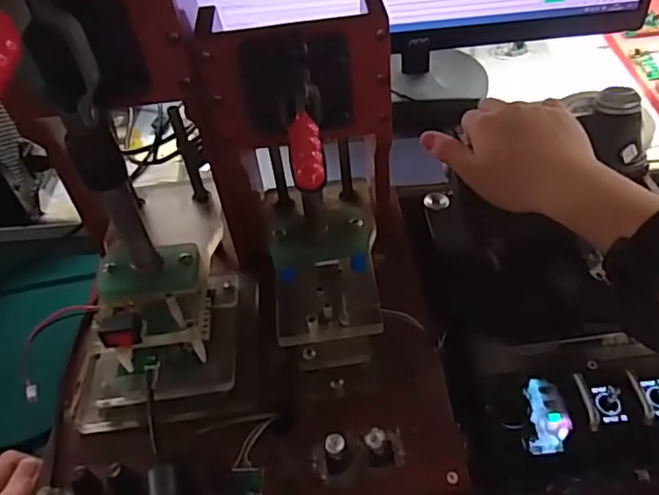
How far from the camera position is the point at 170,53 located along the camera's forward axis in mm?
298

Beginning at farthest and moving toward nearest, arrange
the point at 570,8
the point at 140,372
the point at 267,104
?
1. the point at 570,8
2. the point at 140,372
3. the point at 267,104

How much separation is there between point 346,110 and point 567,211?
15.7cm

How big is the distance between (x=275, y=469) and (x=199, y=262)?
0.132 m

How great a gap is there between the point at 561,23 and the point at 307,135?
0.502 meters

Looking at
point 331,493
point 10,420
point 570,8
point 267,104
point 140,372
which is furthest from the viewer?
point 570,8

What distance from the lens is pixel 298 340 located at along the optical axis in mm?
368

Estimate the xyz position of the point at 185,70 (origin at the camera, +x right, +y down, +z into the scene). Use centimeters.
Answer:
(-8.0, -9.9, 30.7)

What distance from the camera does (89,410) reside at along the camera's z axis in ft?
1.240

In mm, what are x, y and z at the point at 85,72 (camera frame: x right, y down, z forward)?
(-114, -82, 258)

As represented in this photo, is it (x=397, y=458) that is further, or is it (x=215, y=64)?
(x=397, y=458)

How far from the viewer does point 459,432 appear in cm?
35.6

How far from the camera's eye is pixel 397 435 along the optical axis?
35.9cm

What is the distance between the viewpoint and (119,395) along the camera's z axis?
37.3 cm

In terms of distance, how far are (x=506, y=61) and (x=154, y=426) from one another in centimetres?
58.6

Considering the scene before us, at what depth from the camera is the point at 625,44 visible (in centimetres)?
67.5

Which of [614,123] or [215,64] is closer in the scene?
[215,64]

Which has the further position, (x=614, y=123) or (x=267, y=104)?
(x=614, y=123)

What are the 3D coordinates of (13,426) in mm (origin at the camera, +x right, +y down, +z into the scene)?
(-257, 142, 490)

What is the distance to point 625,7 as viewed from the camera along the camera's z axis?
582mm

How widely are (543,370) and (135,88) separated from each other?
0.309m

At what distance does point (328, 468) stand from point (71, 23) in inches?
10.80

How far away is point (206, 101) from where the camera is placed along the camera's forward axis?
32.2cm
